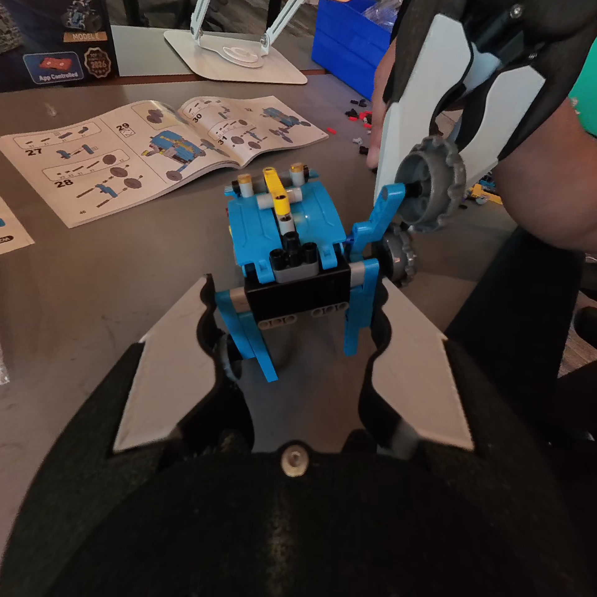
How far does the spot at (171, 562) lie from the point of view of this shot? Measure in centimetres. Round it. Format: JSON
Answer:
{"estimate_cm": 4}
Which of the spot at (146, 197) and the spot at (26, 481) is at the front, depth-wise? Format: JSON
Answer:
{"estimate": "spot at (26, 481)"}
How far from the camera would you say the spot at (57, 136) is? Measure in centimetres. Round it. Format: JSON
Answer:
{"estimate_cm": 25}
For the log: distance between the spot at (171, 562) and the spot at (527, 363)? Measure in centimetres. Round it. Format: JSON
Answer:
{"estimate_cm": 31}
Does the spot at (2, 377) lie farther from the camera than the spot at (527, 363)? Format: JSON
Answer:
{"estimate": false}
